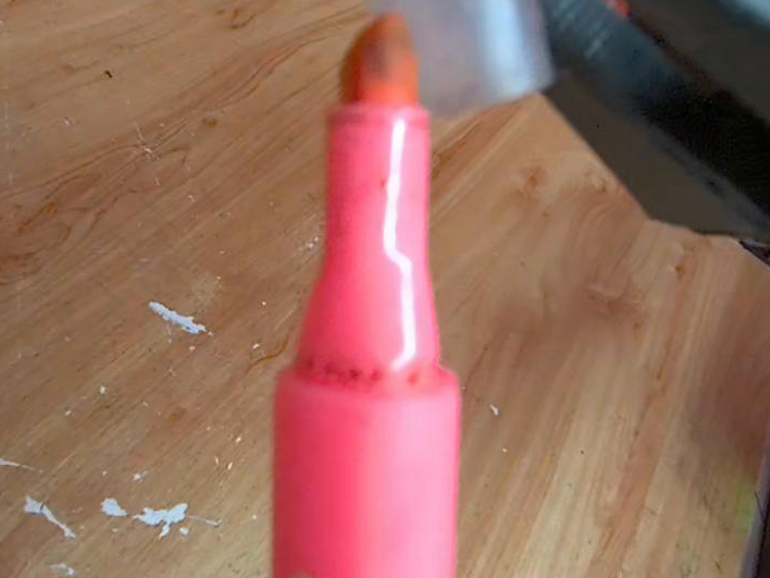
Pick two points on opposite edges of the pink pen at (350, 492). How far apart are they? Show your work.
Real span ≈ 1.4 cm
Edge pixels: (275, 490), (456, 495)
Span in the image = √((456 - 275)² + (495 - 490)²) = 181 px
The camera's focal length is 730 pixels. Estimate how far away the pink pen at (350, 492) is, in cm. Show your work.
Distance = focal length · real span / span in the image = 730 · 1.4 / 181 = 5.6 cm
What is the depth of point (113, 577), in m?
0.272
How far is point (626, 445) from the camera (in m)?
0.401
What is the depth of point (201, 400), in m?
0.326
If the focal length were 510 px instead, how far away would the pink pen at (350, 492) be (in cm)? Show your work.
Distance = focal length · real span / span in the image = 510 · 1.4 / 181 = 3.9 cm
